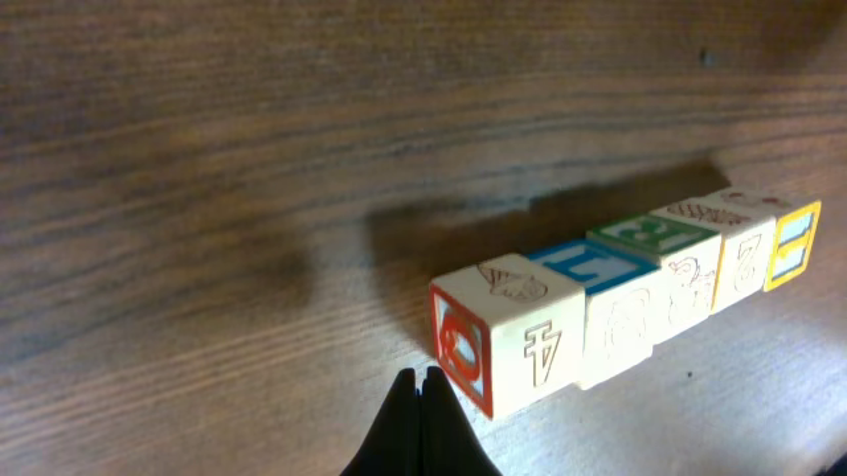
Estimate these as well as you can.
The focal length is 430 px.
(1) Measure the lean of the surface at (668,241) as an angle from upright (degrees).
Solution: 1
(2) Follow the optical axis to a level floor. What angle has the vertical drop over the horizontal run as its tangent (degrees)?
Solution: 58
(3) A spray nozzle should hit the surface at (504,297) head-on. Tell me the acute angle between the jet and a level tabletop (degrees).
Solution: 2
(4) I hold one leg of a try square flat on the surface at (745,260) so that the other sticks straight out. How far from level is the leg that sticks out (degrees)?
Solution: 90
